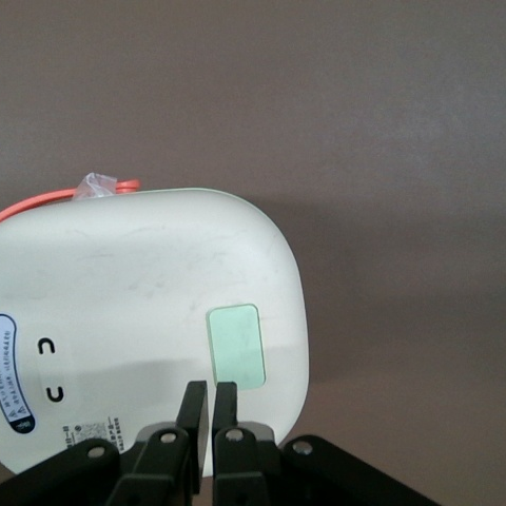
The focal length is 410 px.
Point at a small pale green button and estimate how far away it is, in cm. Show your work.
Position in the image: (233, 326)
Edge pixels: (231, 307), (241, 387)
Size in the image = √((241 - 231)² + (387 - 307)²) = 81 px
Physical size ≈ 4.2 cm
Depth = focal length × physical size / size in the image = 410 × 4.2 / 81 = 21.3 cm
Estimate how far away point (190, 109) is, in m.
0.36
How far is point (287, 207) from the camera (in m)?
0.38
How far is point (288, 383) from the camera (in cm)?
21.2
